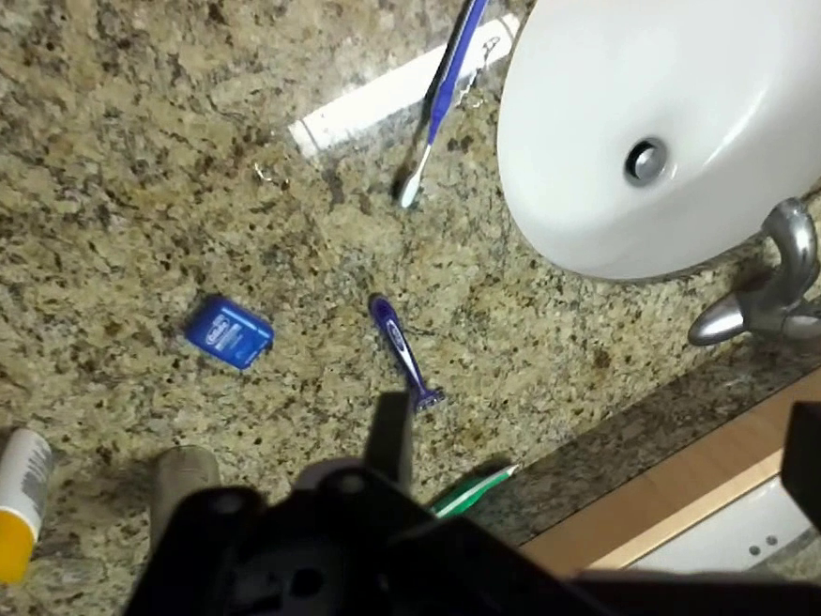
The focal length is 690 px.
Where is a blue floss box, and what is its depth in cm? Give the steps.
Position in the image: (230, 331)
Endpoints: (194, 312), (262, 351)
Apparent size = √((262 − 194)² + (351 − 312)²) = 78 px
Physical size ≈ 5.5 cm
Depth = focal length × physical size / apparent size = 690 × 5.5 / 78 = 48.7 cm
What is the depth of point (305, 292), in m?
0.527
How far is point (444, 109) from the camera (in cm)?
49.4
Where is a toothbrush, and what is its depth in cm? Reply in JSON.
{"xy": [445, 94], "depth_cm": 48.9}
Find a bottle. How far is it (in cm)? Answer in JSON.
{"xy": [22, 485], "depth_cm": 44.7}
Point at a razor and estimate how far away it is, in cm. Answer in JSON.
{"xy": [403, 348], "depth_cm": 57.2}
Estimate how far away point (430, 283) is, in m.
0.565
